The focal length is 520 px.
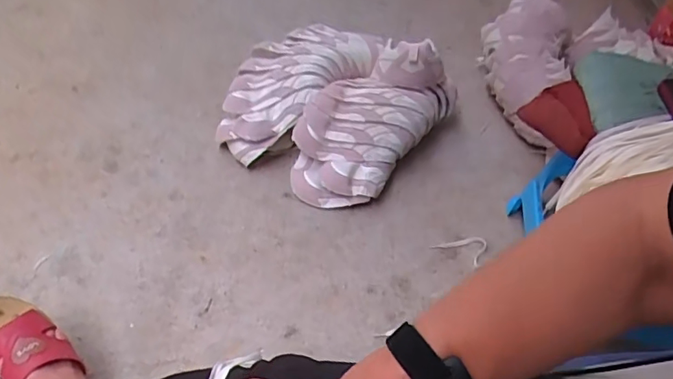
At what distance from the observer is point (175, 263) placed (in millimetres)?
853

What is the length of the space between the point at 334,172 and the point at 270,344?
0.316 meters

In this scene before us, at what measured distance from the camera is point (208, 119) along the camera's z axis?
1112 mm

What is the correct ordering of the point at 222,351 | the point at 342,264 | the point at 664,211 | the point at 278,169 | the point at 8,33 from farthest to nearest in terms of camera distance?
the point at 8,33 > the point at 278,169 > the point at 342,264 > the point at 222,351 > the point at 664,211

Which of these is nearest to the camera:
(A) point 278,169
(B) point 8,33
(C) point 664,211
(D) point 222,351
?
(C) point 664,211

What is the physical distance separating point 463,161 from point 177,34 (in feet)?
2.436

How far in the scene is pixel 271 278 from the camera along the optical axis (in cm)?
85.8

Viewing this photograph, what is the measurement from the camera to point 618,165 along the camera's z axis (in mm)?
610

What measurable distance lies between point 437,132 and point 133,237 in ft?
2.079

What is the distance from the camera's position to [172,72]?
3.996ft

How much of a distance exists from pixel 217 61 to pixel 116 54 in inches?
8.81

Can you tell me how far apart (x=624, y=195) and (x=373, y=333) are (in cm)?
56.9

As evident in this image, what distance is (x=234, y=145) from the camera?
1.000 metres

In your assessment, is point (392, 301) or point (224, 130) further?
point (224, 130)

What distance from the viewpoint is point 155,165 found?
990mm

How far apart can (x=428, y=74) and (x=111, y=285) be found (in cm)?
68.6

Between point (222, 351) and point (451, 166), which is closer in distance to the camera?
point (222, 351)

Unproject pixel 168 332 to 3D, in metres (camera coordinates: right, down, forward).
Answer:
(-0.253, 0.215, 0.778)

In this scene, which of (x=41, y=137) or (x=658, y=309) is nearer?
(x=658, y=309)

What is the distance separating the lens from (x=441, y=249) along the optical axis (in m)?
0.924

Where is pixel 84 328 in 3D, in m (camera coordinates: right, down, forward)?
(-0.377, 0.208, 0.773)

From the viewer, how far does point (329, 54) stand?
1.068 m

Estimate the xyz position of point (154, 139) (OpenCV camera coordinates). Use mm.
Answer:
(-369, -102, 1047)
